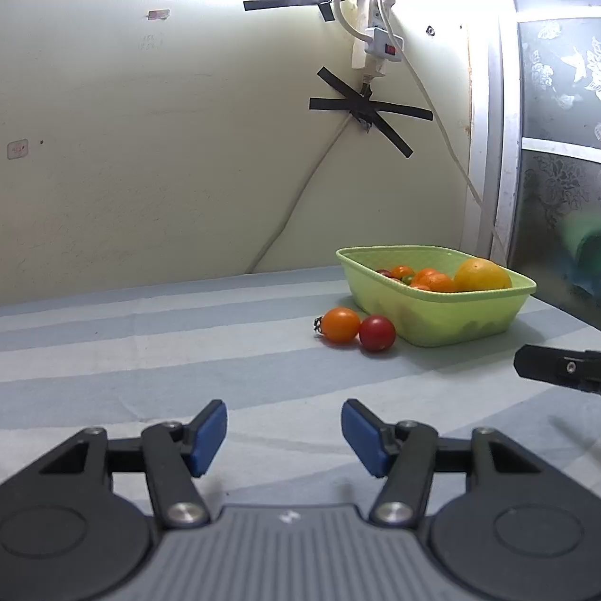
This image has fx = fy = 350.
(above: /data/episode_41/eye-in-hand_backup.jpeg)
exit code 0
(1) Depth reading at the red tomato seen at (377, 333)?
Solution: about 26.4 cm
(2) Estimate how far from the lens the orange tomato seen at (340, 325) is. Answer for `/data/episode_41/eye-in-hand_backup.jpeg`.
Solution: about 27.8 cm
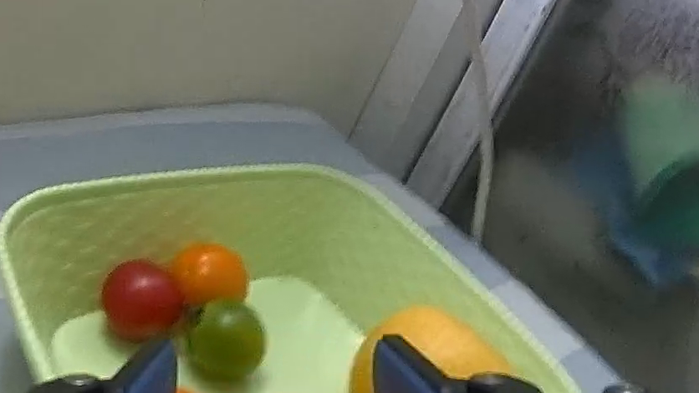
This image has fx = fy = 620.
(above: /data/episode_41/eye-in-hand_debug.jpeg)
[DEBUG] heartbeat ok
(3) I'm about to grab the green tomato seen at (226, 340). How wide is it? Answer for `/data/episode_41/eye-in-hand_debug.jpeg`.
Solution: about 2.9 cm
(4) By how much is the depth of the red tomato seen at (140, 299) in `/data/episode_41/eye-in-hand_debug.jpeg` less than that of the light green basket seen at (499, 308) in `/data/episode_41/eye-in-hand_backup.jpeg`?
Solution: 5.6 cm
